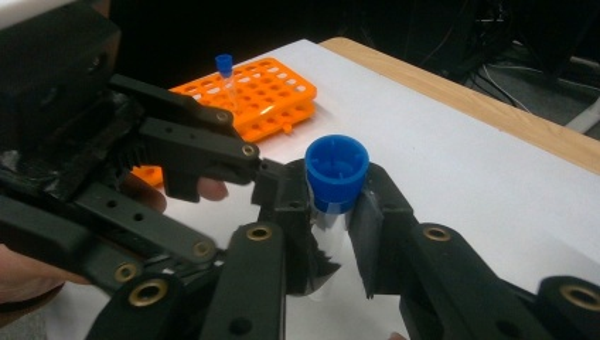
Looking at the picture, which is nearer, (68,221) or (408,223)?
(408,223)

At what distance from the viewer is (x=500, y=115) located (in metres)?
0.44

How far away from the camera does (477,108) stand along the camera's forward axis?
453 millimetres

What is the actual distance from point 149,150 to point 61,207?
40 millimetres

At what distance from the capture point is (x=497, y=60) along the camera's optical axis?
175.9cm

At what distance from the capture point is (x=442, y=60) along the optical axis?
4.868ft

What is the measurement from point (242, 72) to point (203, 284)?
405mm

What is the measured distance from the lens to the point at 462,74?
1588mm

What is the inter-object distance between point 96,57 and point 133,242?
7.2 cm

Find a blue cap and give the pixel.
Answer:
(337, 170)

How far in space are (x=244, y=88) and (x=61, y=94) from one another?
30.4cm

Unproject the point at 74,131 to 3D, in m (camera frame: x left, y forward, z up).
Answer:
(0.084, 0.114, 0.014)

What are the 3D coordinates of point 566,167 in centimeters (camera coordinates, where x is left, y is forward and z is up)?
(-29.1, 33.3, 0.2)

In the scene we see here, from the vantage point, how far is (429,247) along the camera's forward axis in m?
0.07

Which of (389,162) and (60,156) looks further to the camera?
(389,162)

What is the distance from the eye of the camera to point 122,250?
101mm

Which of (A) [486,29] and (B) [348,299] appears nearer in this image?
(B) [348,299]

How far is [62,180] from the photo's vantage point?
10.0 cm
